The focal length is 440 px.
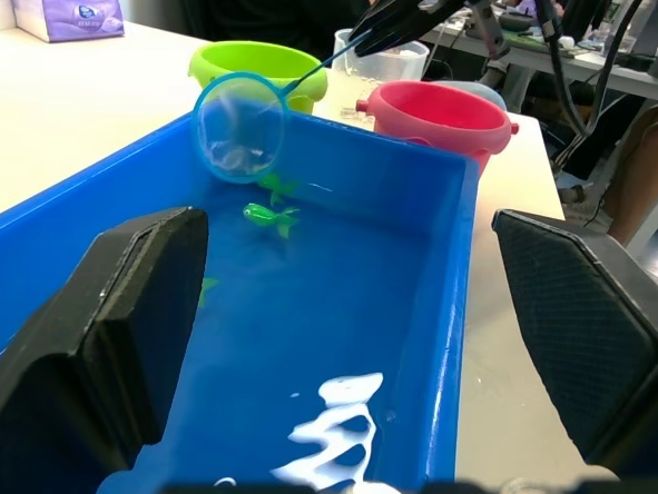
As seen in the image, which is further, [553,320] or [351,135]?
[351,135]

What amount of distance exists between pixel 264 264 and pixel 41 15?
0.626 metres

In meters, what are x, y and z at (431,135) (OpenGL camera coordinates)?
(0.075, 0.082, -0.321)

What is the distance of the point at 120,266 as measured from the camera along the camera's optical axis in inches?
2.54

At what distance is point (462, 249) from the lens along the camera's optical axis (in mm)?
219

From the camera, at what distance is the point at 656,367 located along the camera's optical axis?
5.6 centimetres

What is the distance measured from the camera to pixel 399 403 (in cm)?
20.7

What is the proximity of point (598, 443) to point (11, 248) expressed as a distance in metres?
0.220

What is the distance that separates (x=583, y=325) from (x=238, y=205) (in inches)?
11.40

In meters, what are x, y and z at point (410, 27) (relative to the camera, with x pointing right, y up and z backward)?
(0.056, 0.152, -0.300)

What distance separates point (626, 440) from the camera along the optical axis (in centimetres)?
6.2

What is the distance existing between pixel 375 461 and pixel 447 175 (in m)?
0.207

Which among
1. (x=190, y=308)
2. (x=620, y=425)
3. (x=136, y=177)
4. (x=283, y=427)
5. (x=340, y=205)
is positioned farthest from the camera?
(x=340, y=205)

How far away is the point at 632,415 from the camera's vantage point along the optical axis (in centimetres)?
6.0

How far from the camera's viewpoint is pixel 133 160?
0.823 ft

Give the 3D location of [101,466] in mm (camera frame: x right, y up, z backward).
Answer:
(-33, -32, -64)

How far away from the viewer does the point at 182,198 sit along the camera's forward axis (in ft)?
0.983

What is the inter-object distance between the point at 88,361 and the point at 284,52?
0.446 metres

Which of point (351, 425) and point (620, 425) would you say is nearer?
point (620, 425)

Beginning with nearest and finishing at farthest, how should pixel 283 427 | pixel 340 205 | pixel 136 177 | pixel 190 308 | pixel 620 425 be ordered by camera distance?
pixel 620 425 → pixel 190 308 → pixel 283 427 → pixel 136 177 → pixel 340 205

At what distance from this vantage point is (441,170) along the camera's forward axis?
320 millimetres

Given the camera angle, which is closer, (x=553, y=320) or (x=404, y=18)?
(x=553, y=320)

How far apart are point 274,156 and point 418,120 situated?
0.110 metres
